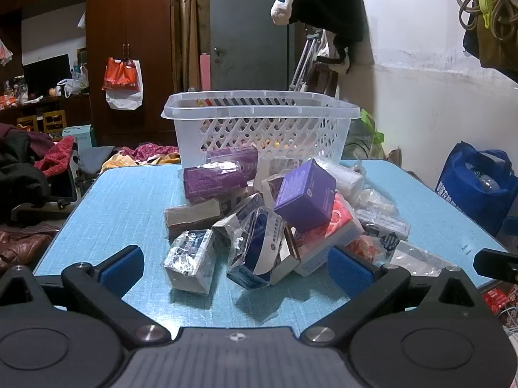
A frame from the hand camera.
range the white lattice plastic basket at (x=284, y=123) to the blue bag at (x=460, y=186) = 57.4 cm
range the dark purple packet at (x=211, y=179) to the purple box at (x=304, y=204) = 10.2 cm
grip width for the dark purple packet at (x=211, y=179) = 3.6 cm
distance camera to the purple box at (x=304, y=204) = 24.4 cm
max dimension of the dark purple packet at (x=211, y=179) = 6.4 cm
